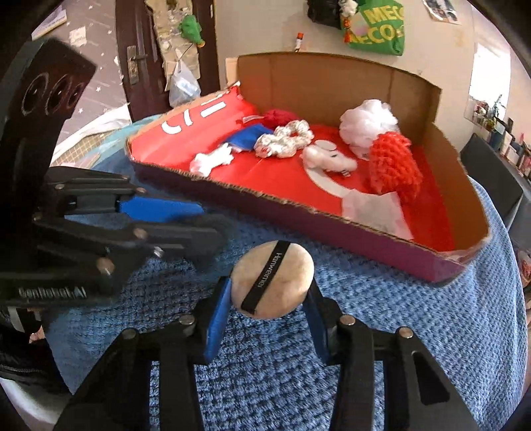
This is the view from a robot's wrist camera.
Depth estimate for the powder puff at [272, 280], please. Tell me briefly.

Relative to the camera, the powder puff at [272, 280] sits at a depth of 4.0 in.

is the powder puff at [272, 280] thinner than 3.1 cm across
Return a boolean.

false

